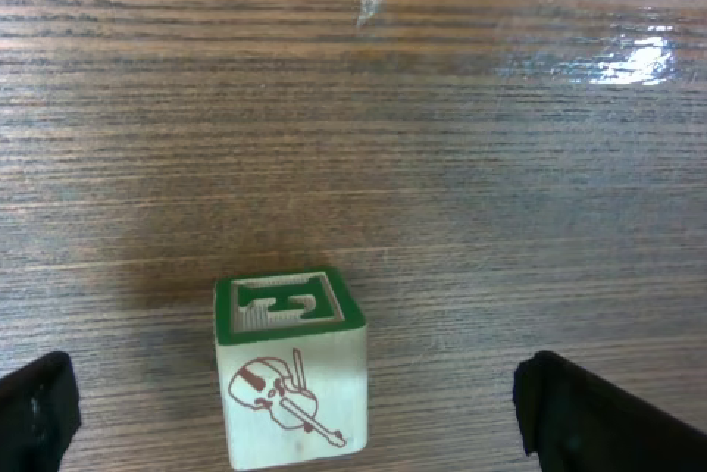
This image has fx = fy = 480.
lateral gap from the jaws to the shell-and-W cube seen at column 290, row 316 (inches; use signs: + is right) = -0.1
end effector to the shell-and-W cube axial (inches) = 0.3
